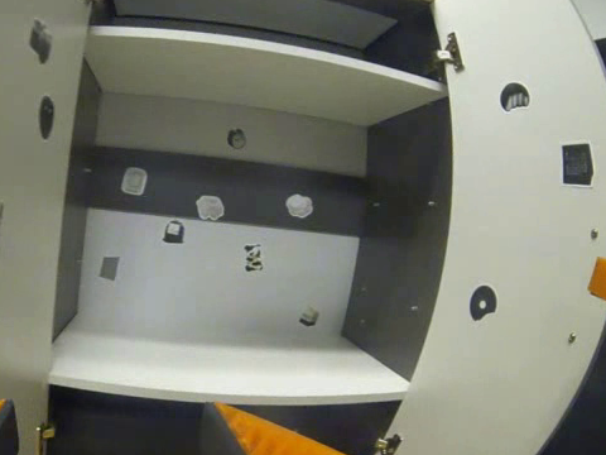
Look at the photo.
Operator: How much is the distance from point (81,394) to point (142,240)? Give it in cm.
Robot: 32.6 centimeters
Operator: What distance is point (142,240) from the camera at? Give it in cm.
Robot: 62.3 centimeters
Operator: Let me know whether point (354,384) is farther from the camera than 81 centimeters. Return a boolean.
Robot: False
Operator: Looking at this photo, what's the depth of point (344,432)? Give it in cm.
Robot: 60.3 centimeters
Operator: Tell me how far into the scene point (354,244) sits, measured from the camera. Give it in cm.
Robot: 75.6 centimeters
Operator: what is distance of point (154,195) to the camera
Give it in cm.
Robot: 62.8 centimeters
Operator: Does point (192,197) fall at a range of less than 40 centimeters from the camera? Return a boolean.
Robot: False
